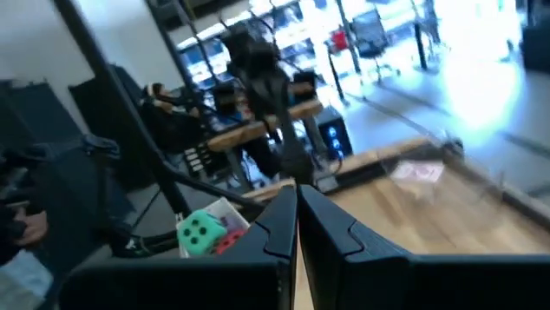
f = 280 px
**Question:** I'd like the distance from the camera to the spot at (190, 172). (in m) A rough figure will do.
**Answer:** 2.0 meters

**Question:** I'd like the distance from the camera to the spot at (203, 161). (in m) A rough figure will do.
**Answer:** 2.0 meters

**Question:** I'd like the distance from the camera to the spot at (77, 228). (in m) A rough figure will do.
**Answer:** 2.8 meters

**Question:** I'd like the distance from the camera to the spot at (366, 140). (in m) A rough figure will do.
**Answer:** 3.0 meters

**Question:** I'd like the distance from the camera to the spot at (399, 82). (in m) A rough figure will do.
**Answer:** 4.4 meters

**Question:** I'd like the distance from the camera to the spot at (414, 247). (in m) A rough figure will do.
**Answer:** 0.5 meters

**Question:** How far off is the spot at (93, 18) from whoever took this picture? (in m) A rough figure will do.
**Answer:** 3.8 meters

